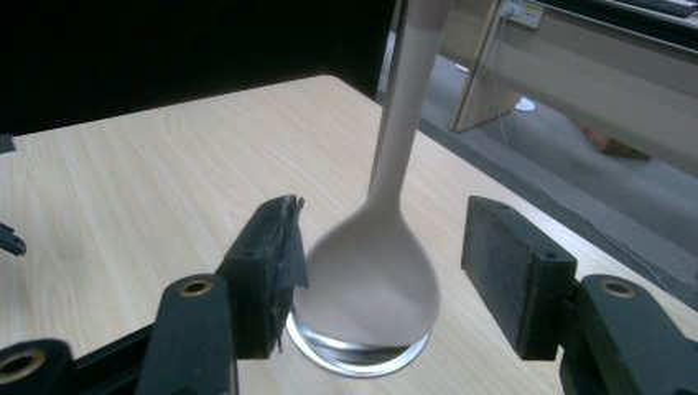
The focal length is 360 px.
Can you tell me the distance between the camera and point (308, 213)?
0.441 m

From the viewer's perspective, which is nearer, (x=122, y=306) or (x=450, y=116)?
(x=122, y=306)

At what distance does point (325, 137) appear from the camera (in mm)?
571

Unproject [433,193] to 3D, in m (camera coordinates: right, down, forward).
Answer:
(0.119, -0.005, 0.500)

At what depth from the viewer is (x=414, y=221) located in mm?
452

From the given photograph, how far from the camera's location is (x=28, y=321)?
0.304 m

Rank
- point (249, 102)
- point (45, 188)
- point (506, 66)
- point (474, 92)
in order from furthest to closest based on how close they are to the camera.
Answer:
point (474, 92)
point (506, 66)
point (249, 102)
point (45, 188)

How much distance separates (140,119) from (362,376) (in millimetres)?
495

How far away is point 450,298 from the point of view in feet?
1.220

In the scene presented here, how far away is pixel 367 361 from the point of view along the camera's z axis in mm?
309

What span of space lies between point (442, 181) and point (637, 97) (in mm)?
1274

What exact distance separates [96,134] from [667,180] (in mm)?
2448

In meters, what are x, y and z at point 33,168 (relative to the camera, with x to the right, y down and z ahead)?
(-0.391, -0.035, 0.441)

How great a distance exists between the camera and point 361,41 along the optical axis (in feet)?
2.795

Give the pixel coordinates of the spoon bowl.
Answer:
[371,278]

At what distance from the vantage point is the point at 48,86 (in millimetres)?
529

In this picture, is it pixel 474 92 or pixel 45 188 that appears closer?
pixel 45 188

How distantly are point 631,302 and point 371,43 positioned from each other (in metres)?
0.904
